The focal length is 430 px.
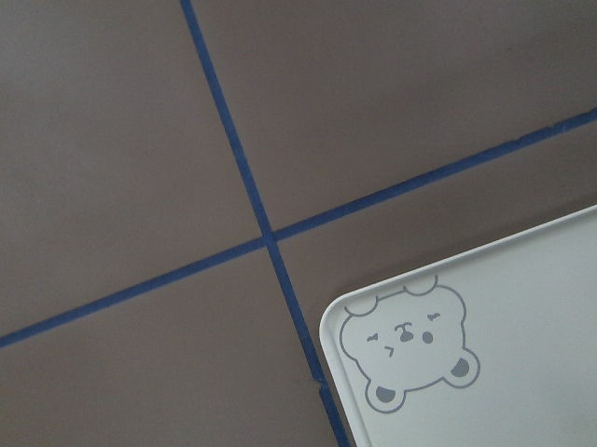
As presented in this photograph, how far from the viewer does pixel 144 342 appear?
403 millimetres

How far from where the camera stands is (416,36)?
39.4 centimetres

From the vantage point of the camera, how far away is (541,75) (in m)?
0.38

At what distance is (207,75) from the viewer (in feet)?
1.34

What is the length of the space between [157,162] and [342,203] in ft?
0.59

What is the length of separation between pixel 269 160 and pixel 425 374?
9.32 inches

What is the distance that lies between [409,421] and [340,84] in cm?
30.7

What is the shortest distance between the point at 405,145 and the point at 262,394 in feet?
0.85

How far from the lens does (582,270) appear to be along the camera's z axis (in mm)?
372

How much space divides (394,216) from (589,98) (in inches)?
7.84

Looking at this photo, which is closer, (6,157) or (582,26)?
(582,26)

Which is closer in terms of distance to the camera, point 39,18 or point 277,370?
point 277,370

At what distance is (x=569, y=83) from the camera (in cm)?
38.1

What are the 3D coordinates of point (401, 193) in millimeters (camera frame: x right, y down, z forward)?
(92, -29, 390)

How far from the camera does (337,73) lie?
0.40m

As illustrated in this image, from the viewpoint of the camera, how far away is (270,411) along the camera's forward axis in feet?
1.28

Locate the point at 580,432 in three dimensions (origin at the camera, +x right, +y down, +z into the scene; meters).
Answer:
(0.240, 0.176, 0.367)

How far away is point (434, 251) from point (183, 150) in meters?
0.25

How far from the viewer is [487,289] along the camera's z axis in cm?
37.8

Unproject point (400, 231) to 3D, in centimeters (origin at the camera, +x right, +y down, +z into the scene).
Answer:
(9.1, 0.5, 38.8)

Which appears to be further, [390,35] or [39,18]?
[39,18]
